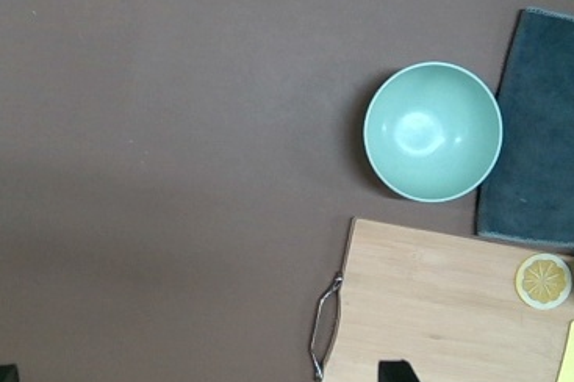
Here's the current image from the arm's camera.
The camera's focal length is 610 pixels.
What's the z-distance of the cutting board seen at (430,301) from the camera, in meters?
Roughly 0.624 meters.
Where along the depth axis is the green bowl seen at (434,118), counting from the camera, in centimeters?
Estimated at 61.1 centimeters.
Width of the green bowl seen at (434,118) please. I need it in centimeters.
Around 13.3 centimeters across.
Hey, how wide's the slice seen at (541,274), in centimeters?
Around 5.7 centimeters across.
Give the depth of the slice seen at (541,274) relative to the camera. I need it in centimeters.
62.2 centimeters.
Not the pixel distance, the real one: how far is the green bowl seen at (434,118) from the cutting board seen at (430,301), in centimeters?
That's roughly 18.9 centimeters.
